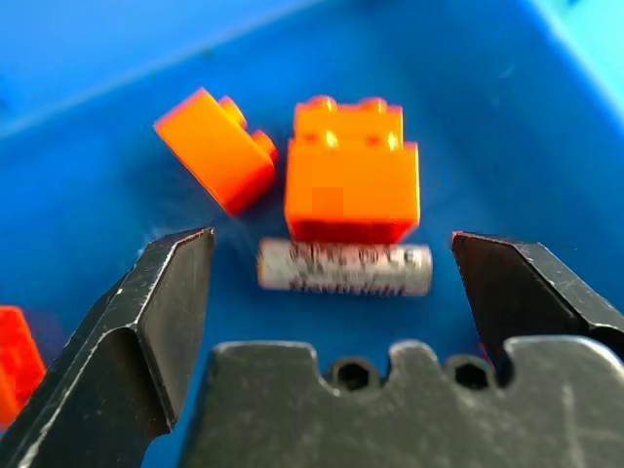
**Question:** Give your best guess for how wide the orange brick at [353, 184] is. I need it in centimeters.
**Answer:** The orange brick at [353, 184] measures 3.3 cm across.

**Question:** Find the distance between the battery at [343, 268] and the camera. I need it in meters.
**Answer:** The z-distance from the camera to the battery at [343, 268] is 0.108 m.

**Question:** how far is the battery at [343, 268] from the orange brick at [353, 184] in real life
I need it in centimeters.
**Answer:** distance from the orange brick at [353, 184] to the battery at [343, 268] is roughly 2.5 cm

